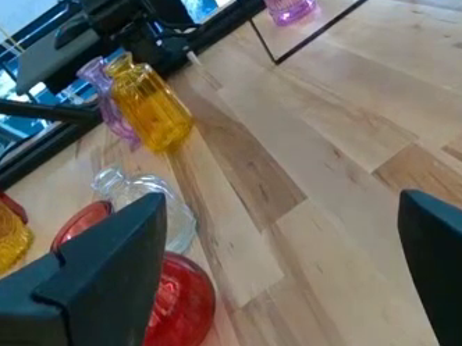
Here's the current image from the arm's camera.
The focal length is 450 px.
**If the red vase at pixel (182, 313) were perfectly sharp in this shot, would any blur on the yellow vase at pixel (155, 111) come from it being in front of the focus or behind the focus?**
behind the focus

**Suppose a haze effect is added that grows stronger toward the bottom of the picture; which of the yellow vase at pixel (155, 111) or the red vase at pixel (182, 313) looks hazier?**
the red vase

**Relative to the red vase at pixel (182, 313), does the yellow vase at pixel (155, 111) belong to the foreground or the background of the shot?**
the background

